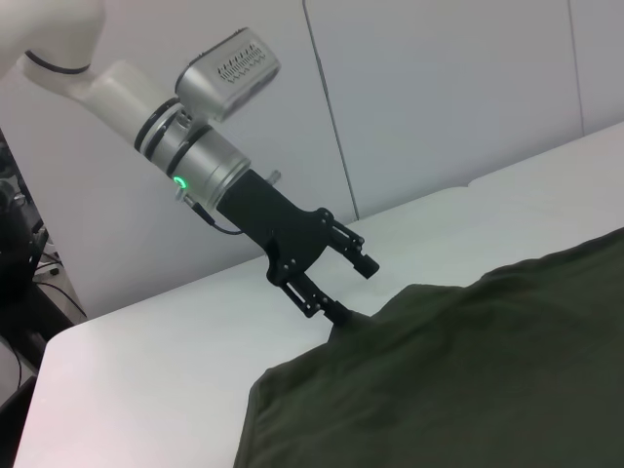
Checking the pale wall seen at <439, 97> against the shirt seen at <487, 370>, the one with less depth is the shirt.
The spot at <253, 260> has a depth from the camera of 0.818 metres.
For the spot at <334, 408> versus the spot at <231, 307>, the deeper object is the spot at <231, 307>.
